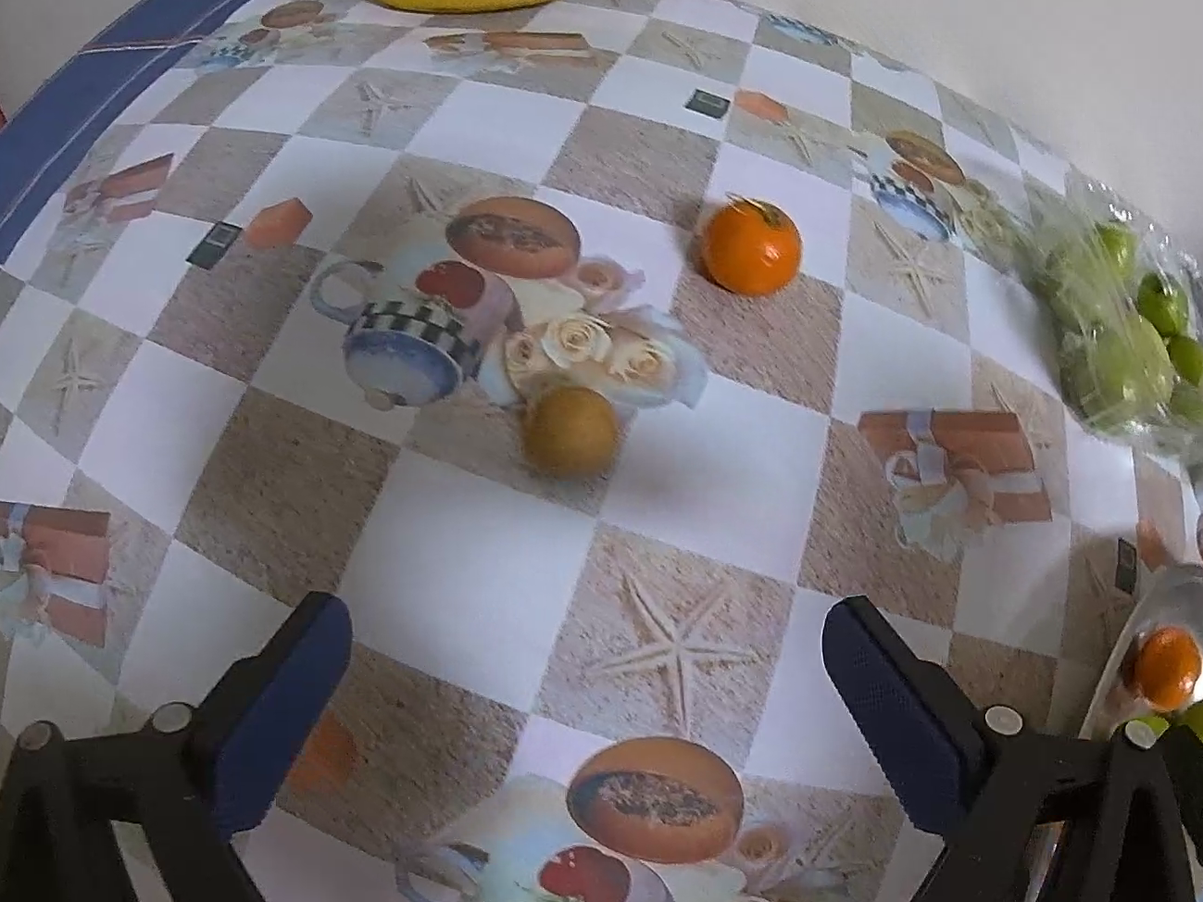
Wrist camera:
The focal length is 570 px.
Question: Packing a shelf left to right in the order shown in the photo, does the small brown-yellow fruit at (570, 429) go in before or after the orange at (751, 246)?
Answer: before

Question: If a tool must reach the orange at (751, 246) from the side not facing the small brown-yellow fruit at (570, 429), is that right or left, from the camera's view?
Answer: right

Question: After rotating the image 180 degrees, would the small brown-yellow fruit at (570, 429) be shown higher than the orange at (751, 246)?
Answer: yes

